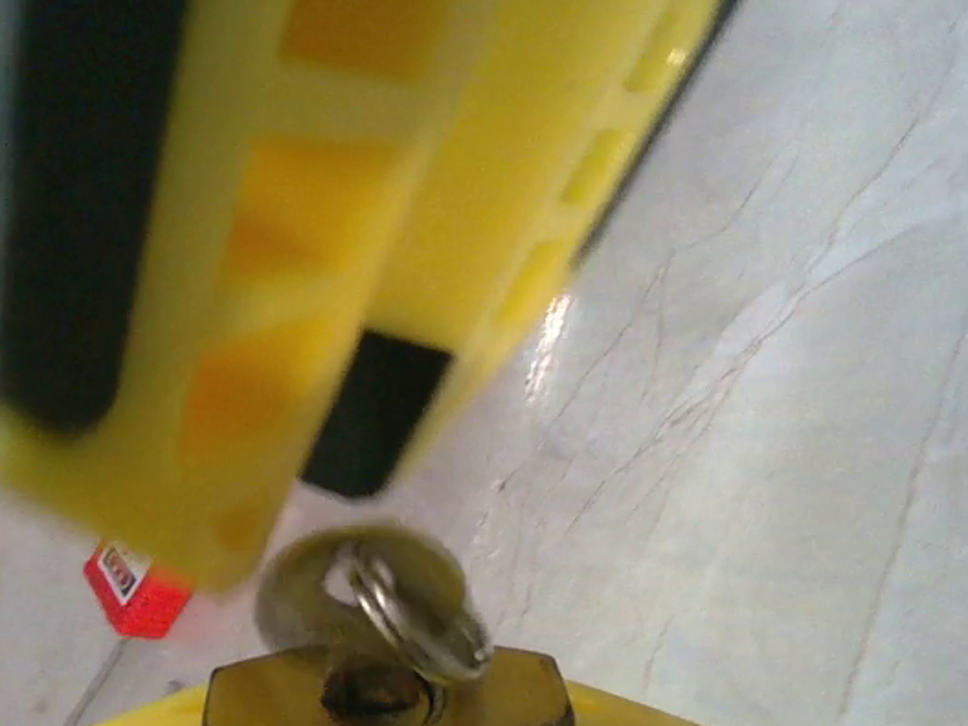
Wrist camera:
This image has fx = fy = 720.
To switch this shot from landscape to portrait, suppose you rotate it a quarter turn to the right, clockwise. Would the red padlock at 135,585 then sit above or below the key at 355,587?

Above.

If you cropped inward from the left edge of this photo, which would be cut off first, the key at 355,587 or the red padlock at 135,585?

The red padlock.

